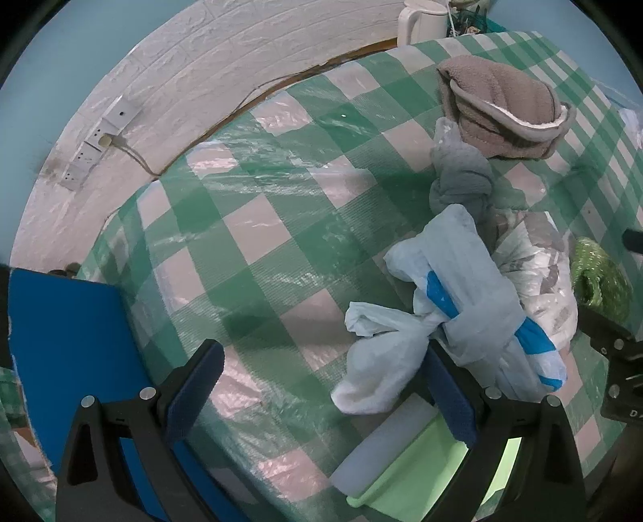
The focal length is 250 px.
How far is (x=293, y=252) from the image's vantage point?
5.44 inches

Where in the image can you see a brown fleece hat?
[502,105]

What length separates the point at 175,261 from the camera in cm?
14.0

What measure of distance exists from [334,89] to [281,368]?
18.4 centimetres

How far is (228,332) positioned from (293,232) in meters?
0.07

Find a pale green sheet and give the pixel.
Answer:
[414,473]

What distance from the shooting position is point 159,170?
0.63 m

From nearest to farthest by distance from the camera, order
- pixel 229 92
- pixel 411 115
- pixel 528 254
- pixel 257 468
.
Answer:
pixel 528 254, pixel 257 468, pixel 411 115, pixel 229 92

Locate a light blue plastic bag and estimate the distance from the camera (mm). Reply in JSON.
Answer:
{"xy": [454, 304], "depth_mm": 87}

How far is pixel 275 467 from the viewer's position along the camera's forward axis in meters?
0.11

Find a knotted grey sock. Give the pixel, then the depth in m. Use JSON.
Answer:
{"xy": [461, 180], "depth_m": 0.102}

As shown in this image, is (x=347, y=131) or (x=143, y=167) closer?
(x=347, y=131)

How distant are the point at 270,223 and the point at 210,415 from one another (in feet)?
0.40

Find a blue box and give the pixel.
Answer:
[68, 361]

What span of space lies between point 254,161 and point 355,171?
6.5 cm

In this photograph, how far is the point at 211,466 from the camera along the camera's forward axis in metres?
0.12

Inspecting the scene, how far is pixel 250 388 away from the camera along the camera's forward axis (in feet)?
0.40

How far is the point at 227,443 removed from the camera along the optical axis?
0.375 ft

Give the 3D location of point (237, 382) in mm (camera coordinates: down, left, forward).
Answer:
(62, 46, 121)

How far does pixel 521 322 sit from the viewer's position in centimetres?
7.1

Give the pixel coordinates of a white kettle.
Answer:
(422, 20)

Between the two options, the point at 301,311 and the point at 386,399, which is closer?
the point at 386,399

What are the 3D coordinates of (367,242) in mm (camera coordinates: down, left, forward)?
(-16, -27, 135)
